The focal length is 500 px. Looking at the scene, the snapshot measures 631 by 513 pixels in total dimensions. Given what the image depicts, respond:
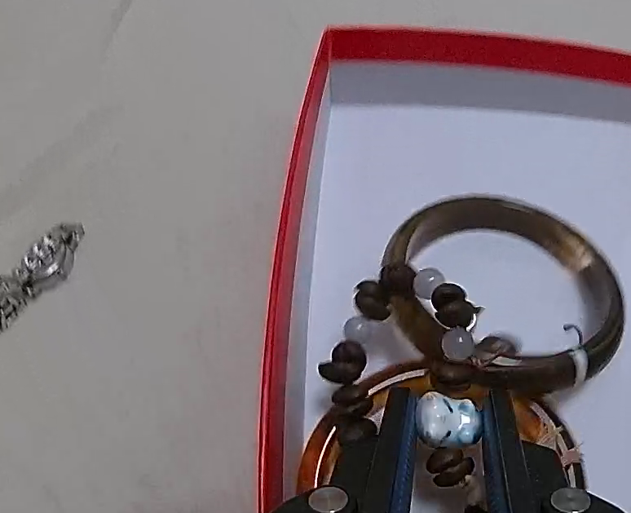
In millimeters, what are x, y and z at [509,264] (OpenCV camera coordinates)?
(62, 3, 153)

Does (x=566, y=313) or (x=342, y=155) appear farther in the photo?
(x=342, y=155)

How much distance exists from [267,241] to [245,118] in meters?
0.069

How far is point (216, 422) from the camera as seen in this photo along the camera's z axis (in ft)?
0.450

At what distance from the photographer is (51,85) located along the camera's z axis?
0.822 ft

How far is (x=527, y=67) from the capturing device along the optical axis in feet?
0.589

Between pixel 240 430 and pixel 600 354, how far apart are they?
10.1 centimetres

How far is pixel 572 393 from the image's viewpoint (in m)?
0.128

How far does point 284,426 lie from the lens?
115 millimetres

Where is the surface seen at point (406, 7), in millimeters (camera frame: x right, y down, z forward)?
(46, -148, 269)

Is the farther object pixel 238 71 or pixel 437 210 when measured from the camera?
pixel 238 71

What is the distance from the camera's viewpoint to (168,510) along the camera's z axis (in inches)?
4.83

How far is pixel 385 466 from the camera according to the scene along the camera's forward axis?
0.269 feet

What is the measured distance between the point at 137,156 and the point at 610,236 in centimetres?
19.2

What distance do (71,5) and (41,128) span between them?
16.2 centimetres

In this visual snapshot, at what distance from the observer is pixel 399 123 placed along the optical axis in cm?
19.6

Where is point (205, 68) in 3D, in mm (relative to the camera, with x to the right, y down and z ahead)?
(-60, -94, 241)

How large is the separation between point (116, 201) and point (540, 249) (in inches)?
6.33

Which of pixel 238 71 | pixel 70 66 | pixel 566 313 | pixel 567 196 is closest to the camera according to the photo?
pixel 566 313

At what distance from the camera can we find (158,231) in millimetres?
180

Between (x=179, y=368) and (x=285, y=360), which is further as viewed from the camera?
(x=179, y=368)

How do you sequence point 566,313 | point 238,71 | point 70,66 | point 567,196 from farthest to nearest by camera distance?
point 70,66 > point 238,71 > point 567,196 > point 566,313

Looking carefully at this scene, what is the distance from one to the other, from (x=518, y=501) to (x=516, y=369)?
0.047m
